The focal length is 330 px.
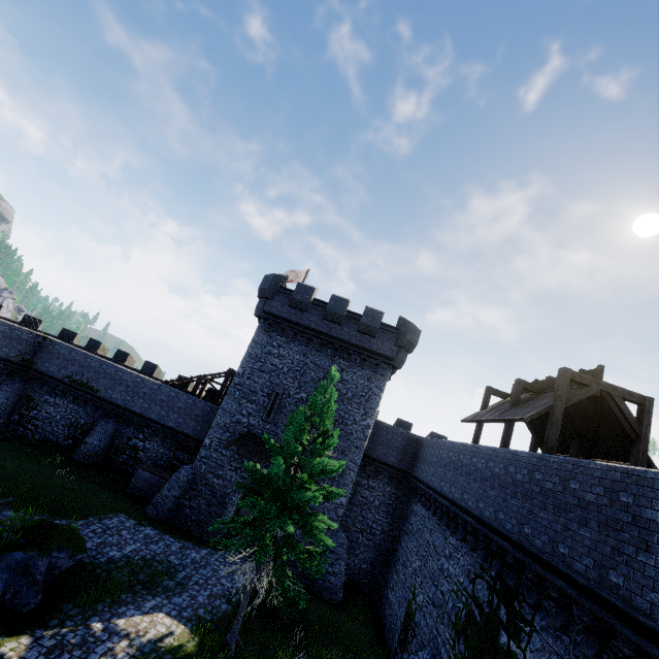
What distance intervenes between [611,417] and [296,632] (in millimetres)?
15505

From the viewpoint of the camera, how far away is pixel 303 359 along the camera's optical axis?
2273 cm

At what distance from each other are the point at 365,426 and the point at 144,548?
43.6 ft

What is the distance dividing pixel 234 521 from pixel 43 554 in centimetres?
627

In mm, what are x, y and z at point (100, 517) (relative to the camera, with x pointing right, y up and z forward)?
(-11723, -9645, 16862)

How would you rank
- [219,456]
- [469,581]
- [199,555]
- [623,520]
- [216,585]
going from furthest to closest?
1. [219,456]
2. [199,555]
3. [216,585]
4. [469,581]
5. [623,520]

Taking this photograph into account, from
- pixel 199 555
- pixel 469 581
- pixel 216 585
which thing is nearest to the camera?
pixel 469 581

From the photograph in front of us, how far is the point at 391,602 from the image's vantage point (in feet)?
61.8

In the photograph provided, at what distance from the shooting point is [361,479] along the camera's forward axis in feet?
76.4

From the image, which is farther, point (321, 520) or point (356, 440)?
point (356, 440)

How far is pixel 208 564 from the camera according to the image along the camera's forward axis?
1685 centimetres

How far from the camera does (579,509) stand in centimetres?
776

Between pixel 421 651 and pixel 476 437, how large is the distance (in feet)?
30.0

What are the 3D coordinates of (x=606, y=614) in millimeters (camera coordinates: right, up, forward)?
(5350, -5506, 6373)

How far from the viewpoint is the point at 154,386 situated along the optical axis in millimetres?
25440

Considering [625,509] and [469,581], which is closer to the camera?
[625,509]

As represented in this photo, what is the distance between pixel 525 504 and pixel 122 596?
1481 centimetres

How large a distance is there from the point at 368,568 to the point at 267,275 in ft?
69.0

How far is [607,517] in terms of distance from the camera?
22.9ft

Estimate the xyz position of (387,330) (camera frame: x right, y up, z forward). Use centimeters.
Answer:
(396, -12, 2266)

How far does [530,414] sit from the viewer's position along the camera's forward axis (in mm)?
11542

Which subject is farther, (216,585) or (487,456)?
(216,585)

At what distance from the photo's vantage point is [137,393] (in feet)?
83.0
